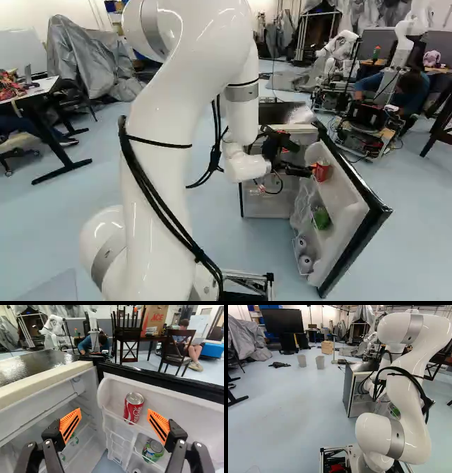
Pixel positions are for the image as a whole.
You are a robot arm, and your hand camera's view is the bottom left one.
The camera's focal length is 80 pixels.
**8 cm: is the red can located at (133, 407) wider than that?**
no

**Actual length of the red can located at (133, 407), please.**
about 10.3 cm

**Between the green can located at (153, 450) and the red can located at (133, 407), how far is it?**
about 20.0 cm

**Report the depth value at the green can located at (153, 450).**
about 30.3 cm

